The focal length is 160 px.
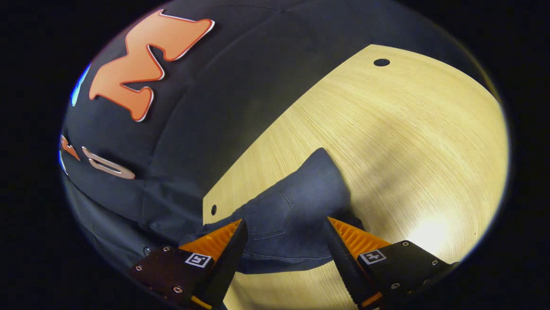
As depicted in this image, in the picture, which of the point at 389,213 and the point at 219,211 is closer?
the point at 389,213

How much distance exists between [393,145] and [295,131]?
258 mm

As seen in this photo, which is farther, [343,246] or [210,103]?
[210,103]

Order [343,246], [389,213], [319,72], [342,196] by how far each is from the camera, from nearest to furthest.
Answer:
1. [343,246]
2. [389,213]
3. [342,196]
4. [319,72]

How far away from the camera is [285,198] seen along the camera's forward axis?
295mm

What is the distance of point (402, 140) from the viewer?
192mm

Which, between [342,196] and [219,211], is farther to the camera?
[219,211]

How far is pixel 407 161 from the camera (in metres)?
0.17

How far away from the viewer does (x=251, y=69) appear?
13.60 inches

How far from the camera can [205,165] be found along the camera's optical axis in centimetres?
52.0

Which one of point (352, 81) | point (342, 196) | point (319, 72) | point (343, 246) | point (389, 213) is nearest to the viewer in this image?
point (343, 246)

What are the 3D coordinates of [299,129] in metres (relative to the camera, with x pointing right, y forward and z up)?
(0.066, 0.397, 0.077)

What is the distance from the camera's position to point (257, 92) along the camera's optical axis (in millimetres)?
404

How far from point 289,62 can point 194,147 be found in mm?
419

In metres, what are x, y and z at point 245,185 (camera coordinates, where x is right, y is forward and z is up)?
(-0.092, 0.457, -0.109)

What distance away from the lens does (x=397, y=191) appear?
16.9cm

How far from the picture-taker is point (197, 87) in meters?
0.32

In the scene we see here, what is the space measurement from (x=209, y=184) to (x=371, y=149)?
609mm

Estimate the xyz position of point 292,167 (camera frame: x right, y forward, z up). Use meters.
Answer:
(0.041, 0.355, -0.032)

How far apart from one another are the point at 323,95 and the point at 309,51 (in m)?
0.17

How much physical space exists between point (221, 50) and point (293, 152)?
353mm

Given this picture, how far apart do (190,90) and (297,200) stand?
1.295 feet

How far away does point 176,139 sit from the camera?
1.290 ft
